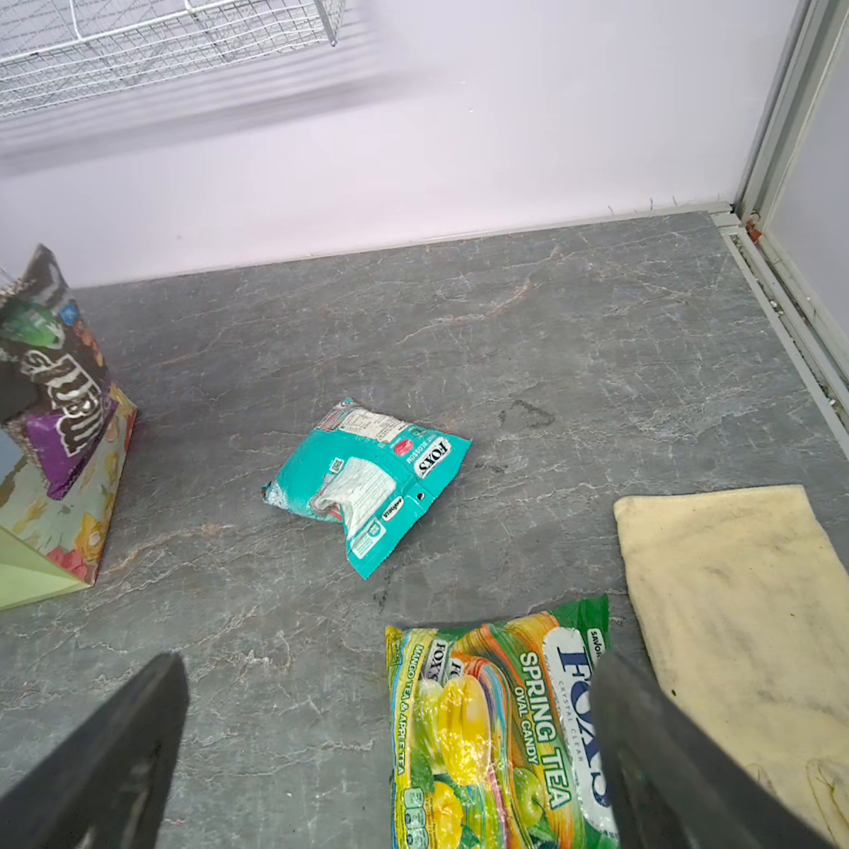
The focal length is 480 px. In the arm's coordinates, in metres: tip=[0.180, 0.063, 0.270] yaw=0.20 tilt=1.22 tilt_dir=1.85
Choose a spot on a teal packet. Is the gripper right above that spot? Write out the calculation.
Teal packet: at (366, 478)
Where the gripper would land: (475, 802)
Error right in the picture ≈ -0.057 m
Error up in the picture ≈ 0.187 m
Picture right, in the arm's axes = (cos(yaw), sin(yaw)) = (cos(0.20), sin(0.20)) = (0.980, 0.199)
Picture up, in the arm's axes = (-sin(yaw), cos(yaw)) = (-0.199, 0.980)
Move = error right · picture right + error up · picture up = -0.057 · (0.980, 0.199) + 0.187 · (-0.199, 0.980) = (-0.093, 0.172) m
Goal = tip + move = (0.180, 0.063) + (-0.093, 0.172) = (0.087, 0.235) m
Length of the move = √((-0.093)² + 0.172²) = 0.196 m
Lined up (within 0.02 m)? 0.196 ≥ 0.02, so no
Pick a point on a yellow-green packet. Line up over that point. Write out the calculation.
Yellow-green packet: at (494, 727)
Where the gripper would land: (475, 802)
Error right in the picture ≈ 0.016 m
Error up in the picture ≈ 0.032 m
Picture right, in the arm's axes = (cos(yaw), sin(yaw)) = (cos(0.20), sin(0.20)) = (0.980, 0.199)
Picture up, in the arm's axes = (-sin(yaw), cos(yaw)) = (-0.199, 0.980)
Move = error right · picture right + error up · picture up = 0.016 · (0.980, 0.199) + 0.032 · (-0.199, 0.980) = (0.009, 0.035) m
Goal = tip + move = (0.180, 0.063) + (0.009, 0.035) = (0.189, 0.098) m
Length of the move = √(0.009² + 0.035²) = 0.036 m
Lined up to begin with (within 0.02 m)? 0.036 ≥ 0.02, so no
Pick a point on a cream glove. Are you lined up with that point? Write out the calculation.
Cream glove: at (744, 625)
Where the gripper would land: (475, 802)
Error right in the picture ≈ 0.179 m
Error up in the picture ≈ 0.080 m
Picture right, in the arm's axes = (cos(yaw), sin(yaw)) = (cos(0.20), sin(0.20)) = (0.980, 0.199)
Picture up, in the arm's axes = (-sin(yaw), cos(yaw)) = (-0.199, 0.980)
Move = error right · picture right + error up · picture up = 0.179 · (0.980, 0.199) + 0.080 · (-0.199, 0.980) = (0.160, 0.114) m
Goal = tip + move = (0.180, 0.063) + (0.160, 0.114) = (0.340, 0.177) m
Length of the move = √(0.160² + 0.114²) = 0.196 m
Lined up (within 0.02 m)? 0.196 ≥ 0.02, so no
